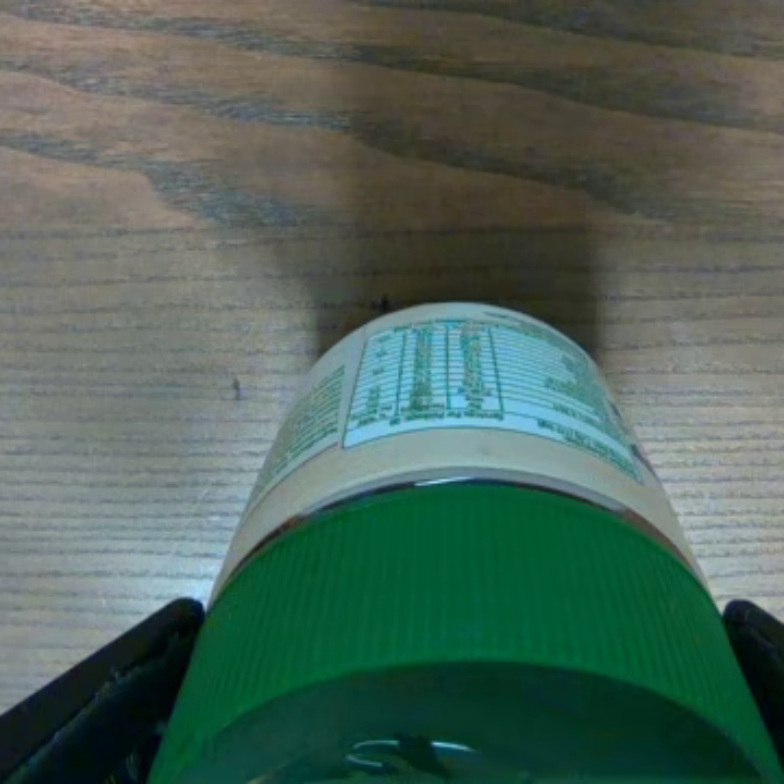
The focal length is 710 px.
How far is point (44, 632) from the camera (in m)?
0.173
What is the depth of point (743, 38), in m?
0.140
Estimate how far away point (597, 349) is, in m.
0.157
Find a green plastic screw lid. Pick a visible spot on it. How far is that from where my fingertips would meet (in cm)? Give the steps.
Where the fingertips would meet: at (445, 643), depth ≈ 9.5 cm
Green plastic screw lid: at (449, 576), depth ≈ 7.0 cm
Forward = object depth - fingertip depth = 7.0 - 9.5 = -2.5 cm
Right of the fingertips ≈ 0.1 cm
Down from the fingertips ≈ -1.6 cm
Total distance = √(forward² + right² + down²) = √((-2.5)² + 0.1² + (-1.6)²) = 3.0 cm
